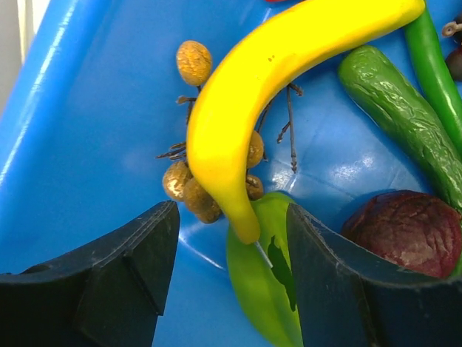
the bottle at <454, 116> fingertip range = can't see any bottle
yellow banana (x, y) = <279, 58>
